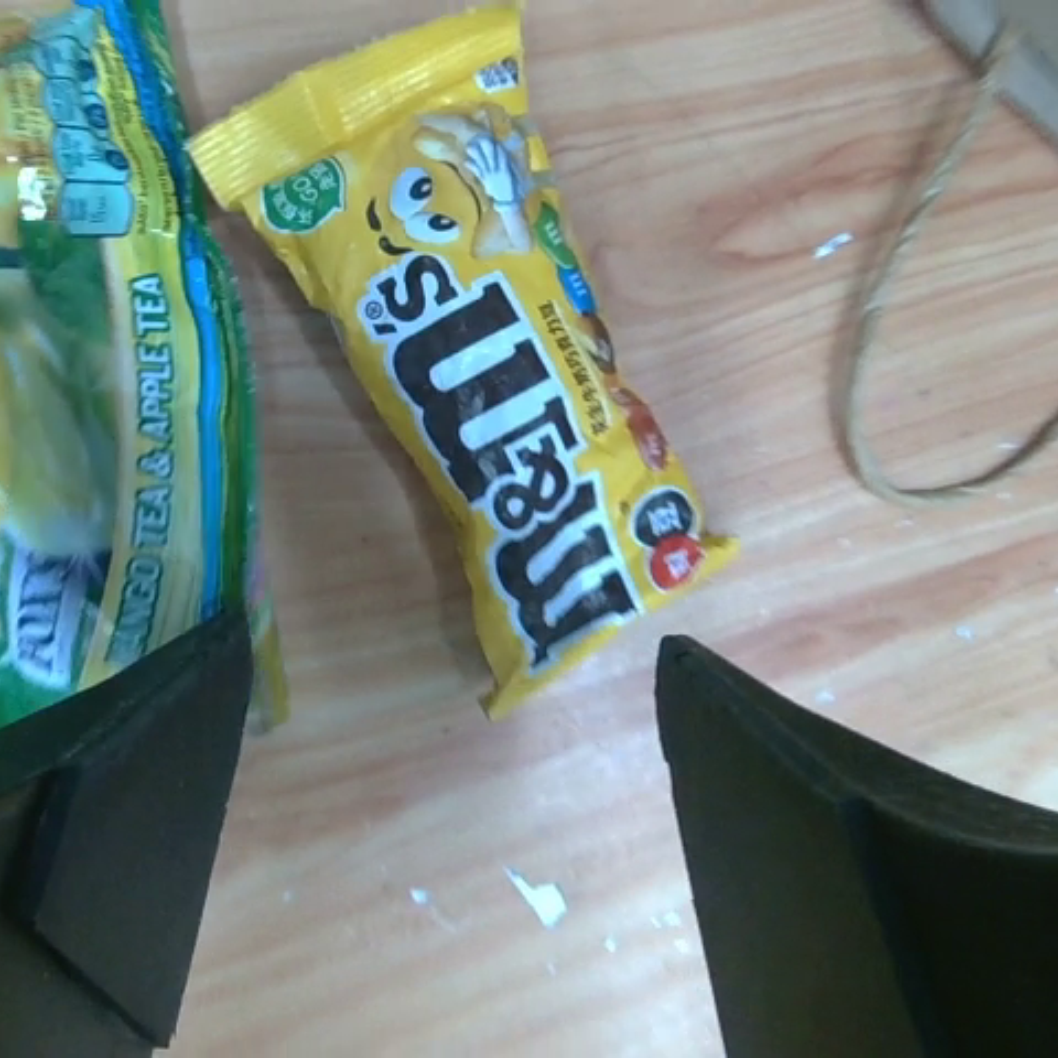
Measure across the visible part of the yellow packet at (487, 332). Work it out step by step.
Real size ≈ 11.6 cm
Edge pixels: (340, 56), (637, 614)
Size in the image = √((637 - 340)² + (614 - 56)²) = 632 px
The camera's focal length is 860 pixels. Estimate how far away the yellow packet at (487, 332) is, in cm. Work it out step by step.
Depth = focal length × real size / size in the image = 860 × 11.6 / 632 = 15.8 cm
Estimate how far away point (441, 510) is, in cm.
17.9
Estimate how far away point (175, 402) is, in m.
0.15
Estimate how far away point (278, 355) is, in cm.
16.9
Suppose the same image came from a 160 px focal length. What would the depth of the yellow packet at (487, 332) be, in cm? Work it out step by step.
Depth = focal length × real size / size in the image = 160 × 11.6 / 632 = 2.9 cm
